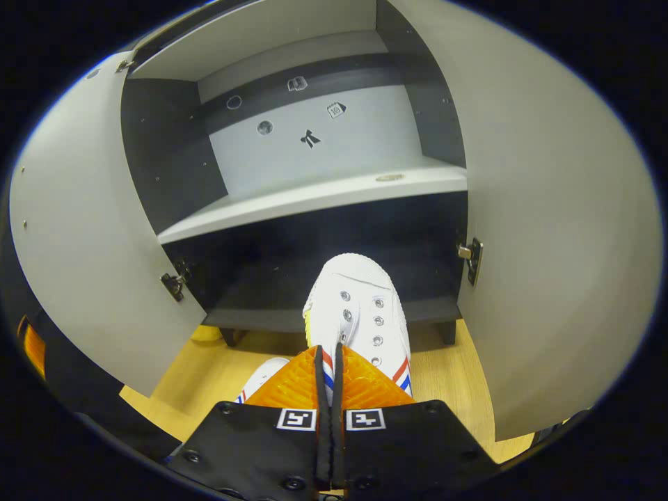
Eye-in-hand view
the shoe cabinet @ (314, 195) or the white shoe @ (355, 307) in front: The white shoe
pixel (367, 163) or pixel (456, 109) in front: Pixel (456, 109)
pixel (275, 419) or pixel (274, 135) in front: Pixel (275, 419)
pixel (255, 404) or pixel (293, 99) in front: Pixel (255, 404)
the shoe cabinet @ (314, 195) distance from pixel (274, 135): 32 cm
